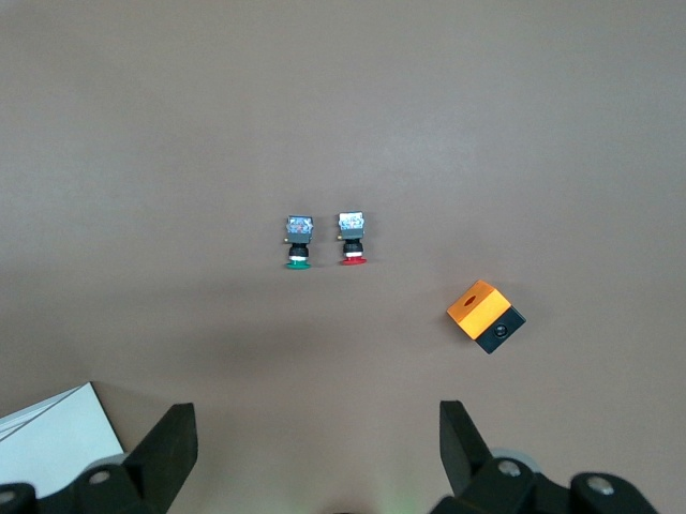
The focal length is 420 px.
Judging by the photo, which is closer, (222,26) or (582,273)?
(222,26)

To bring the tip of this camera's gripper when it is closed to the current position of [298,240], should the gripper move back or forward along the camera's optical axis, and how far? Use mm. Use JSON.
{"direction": "forward", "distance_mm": 453}

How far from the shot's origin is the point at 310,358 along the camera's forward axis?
66.8 centimetres

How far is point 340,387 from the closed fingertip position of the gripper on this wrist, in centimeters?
53.2

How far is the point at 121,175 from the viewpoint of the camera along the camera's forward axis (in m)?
0.63

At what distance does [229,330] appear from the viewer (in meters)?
0.66

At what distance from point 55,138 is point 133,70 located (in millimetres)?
161

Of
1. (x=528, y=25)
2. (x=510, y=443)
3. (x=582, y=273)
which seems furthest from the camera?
(x=510, y=443)

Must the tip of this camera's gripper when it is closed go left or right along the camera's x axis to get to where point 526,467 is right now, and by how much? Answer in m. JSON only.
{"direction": "right", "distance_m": 0.057}

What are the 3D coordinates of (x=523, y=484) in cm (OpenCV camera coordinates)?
(4.2, 5.4, 9.8)

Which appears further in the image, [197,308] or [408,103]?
[197,308]

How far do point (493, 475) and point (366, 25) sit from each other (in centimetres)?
62.8

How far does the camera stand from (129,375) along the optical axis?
0.68 meters

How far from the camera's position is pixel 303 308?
65.7 centimetres

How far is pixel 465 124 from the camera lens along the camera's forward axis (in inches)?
24.05

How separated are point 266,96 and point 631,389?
0.74m

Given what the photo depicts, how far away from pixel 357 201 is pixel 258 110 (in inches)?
7.84

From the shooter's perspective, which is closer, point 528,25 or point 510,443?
point 528,25

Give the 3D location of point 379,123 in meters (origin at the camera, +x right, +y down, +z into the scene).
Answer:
(0.051, -0.200, 0.614)

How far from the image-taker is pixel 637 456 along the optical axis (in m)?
0.68

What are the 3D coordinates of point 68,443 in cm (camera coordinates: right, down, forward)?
(-39.8, 26.6, 58.8)

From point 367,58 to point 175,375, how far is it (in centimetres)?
57.9

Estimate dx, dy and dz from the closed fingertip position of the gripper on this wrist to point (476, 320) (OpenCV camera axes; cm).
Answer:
(19.3, 2.7, 41.2)

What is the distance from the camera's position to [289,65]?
60.4 centimetres

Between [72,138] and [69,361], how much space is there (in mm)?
358

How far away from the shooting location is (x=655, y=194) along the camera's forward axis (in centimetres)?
61.9

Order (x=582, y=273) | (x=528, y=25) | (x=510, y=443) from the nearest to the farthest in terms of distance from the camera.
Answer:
(x=528, y=25), (x=582, y=273), (x=510, y=443)
